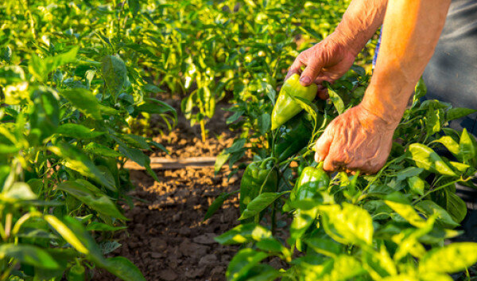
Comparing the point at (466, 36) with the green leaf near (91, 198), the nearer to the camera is the green leaf near (91, 198).
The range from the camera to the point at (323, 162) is 0.99 metres.
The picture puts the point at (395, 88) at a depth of 0.93 metres.
